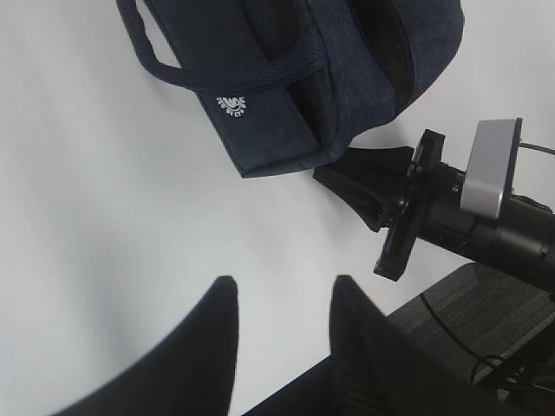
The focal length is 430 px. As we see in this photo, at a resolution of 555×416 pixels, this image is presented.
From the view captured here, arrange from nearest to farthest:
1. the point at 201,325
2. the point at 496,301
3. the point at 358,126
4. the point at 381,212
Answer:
the point at 201,325
the point at 358,126
the point at 381,212
the point at 496,301

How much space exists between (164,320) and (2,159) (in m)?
0.16

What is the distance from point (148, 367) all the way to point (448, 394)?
0.163ft

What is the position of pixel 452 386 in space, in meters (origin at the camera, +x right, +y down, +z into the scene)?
(0.027, 0.030, 0.067)

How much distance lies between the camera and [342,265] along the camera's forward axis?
39.1 centimetres

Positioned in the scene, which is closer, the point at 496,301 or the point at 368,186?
the point at 368,186

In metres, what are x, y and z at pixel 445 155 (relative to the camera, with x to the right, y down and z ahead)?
(0.172, -0.040, 0.441)

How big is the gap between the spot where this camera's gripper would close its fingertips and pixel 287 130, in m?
0.15

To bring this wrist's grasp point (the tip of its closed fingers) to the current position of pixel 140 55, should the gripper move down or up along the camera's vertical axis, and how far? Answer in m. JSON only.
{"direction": "up", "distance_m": 0.099}

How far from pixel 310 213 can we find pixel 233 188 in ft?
0.24

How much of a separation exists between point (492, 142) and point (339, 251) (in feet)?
0.56

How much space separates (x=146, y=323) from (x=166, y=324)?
1.5cm

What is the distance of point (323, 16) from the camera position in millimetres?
189

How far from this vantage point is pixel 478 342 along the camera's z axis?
61.06 inches

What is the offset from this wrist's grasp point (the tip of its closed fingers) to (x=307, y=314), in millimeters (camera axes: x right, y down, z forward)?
(24, 74, 257)

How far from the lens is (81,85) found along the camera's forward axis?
0.31 m

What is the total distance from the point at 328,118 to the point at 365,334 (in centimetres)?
13.9

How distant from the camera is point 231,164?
13.93 inches

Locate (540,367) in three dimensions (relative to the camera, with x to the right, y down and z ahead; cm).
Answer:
(31.4, 20.6, 51.3)

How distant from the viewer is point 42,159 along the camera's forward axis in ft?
0.99

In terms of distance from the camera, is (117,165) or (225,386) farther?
(117,165)

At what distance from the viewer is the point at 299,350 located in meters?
0.38

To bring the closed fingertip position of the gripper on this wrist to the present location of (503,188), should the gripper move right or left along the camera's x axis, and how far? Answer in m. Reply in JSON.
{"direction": "right", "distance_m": 0.128}

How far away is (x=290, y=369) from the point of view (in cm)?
37.1

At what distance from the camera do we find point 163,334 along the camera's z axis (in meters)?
0.33

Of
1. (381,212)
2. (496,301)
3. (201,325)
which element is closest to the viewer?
(201,325)
